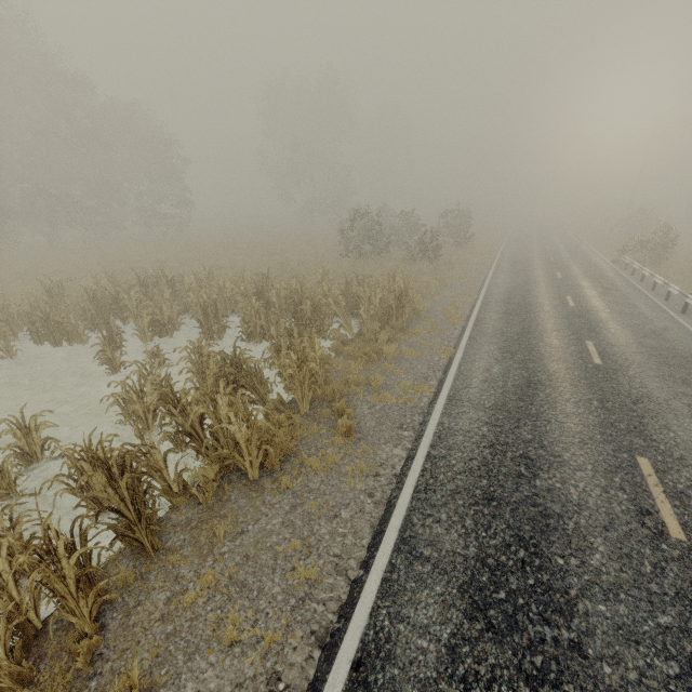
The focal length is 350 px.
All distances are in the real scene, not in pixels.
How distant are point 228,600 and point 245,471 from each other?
2.05 metres

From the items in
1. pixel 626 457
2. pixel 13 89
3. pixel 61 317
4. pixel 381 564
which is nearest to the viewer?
pixel 381 564

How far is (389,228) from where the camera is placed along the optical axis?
3094cm

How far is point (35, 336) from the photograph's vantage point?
1188 cm

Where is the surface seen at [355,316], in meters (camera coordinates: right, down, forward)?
(0.39, -1.28, 14.84)

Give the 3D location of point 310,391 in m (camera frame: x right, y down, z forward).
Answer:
(-0.78, 1.01, 7.63)

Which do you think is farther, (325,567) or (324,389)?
(324,389)

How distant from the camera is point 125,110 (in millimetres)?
29578

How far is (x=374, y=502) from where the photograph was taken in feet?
18.5

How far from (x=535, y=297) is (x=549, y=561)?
44.7 ft

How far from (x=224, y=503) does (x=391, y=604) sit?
3003 millimetres

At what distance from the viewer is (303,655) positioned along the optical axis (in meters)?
3.76

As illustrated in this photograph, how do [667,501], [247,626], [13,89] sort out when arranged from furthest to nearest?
[13,89] > [667,501] > [247,626]

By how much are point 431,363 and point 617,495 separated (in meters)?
5.42

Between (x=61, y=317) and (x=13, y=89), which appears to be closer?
(x=61, y=317)

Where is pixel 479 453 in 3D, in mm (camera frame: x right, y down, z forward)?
(2466, 1987, 6391)

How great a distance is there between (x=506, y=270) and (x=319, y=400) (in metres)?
17.8

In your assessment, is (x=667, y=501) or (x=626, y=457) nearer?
(x=667, y=501)

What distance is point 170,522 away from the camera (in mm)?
5352

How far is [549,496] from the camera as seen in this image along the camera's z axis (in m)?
5.42

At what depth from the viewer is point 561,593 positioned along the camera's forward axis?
4117 mm
